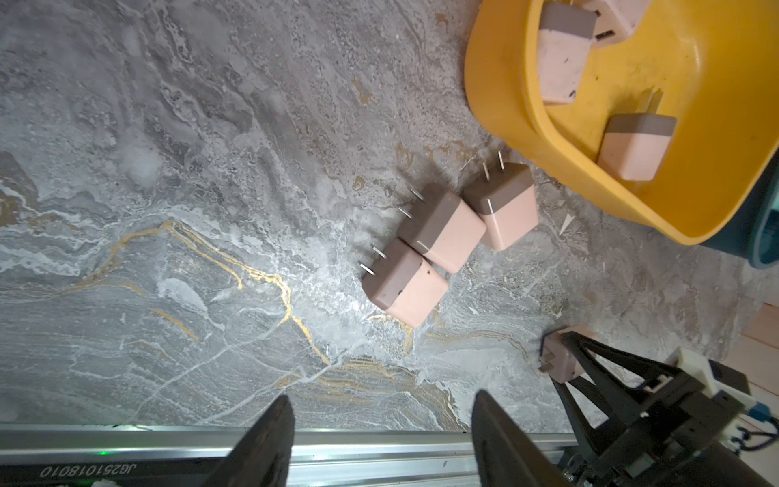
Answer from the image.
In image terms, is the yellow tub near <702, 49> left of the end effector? No
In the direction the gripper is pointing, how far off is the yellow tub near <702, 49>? 20.3 cm
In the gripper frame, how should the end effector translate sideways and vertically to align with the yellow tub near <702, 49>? 25.9 cm to the right / 12.3 cm up
